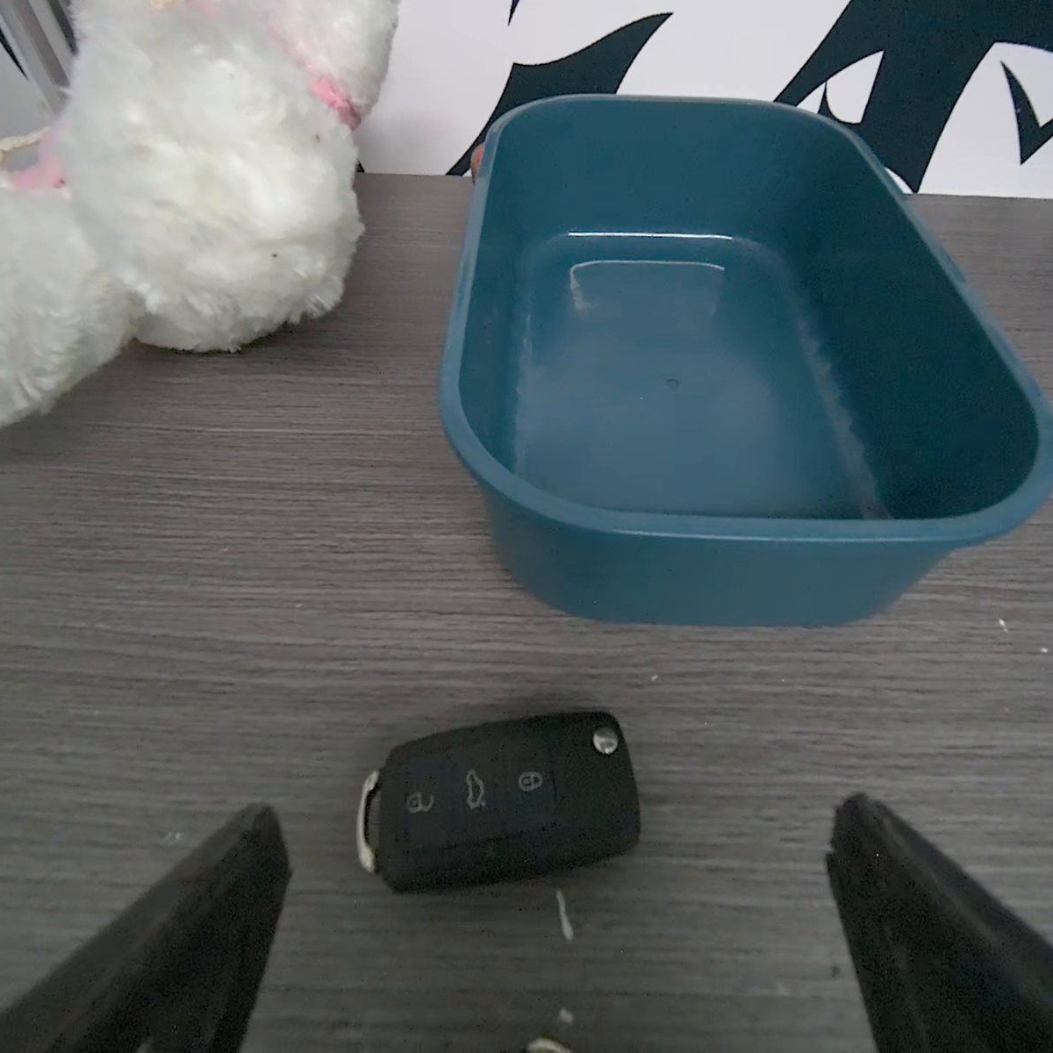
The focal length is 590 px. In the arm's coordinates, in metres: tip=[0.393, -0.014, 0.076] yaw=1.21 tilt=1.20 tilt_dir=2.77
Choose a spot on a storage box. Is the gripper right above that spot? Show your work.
Storage box: at (714, 564)
Spot straight below the gripper: (543, 918)
Offset right in the picture ≈ 0.043 m
Offset up in the picture ≈ 0.064 m
Picture right, in the arm's axes = (cos(yaw), sin(yaw)) = (cos(1.21), sin(1.21)) = (0.353, 0.936)
Picture up, in the arm's axes = (-sin(yaw), cos(yaw)) = (-0.936, 0.353)
Move = offset right × picture right + offset up × picture up = 0.043 × (0.353, 0.936) + 0.064 × (-0.936, 0.353) = (-0.045, 0.063) m
Target = tip + move = (0.393, -0.014) + (-0.045, 0.063) = (0.348, 0.049) m
Distance to move = √((-0.045)² + 0.063²) = 0.077 m
Lined up (within 0.02 m)? 0.077 ≥ 0.02, so no
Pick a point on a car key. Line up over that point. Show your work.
Car key: at (502, 801)
Spot straight below the gripper: (543, 918)
Offset right in the picture ≈ -0.010 m
Offset up in the picture ≈ 0.020 m
Picture right, in the arm's axes = (cos(yaw), sin(yaw)) = (cos(1.21), sin(1.21)) = (0.353, 0.936)
Picture up, in the arm's axes = (-sin(yaw), cos(yaw)) = (-0.936, 0.353)
Move = offset right × picture right + offset up × picture up = -0.010 × (0.353, 0.936) + 0.020 × (-0.936, 0.353) = (-0.022, -0.002) m
Target = tip + move = (0.393, -0.014) + (-0.022, -0.002) = (0.371, -0.016) m
Distance to move = √((-0.022)² + (-0.002)²) = 0.022 m
Already lined up (within 0.02 m)? 0.022 ≥ 0.02, so no
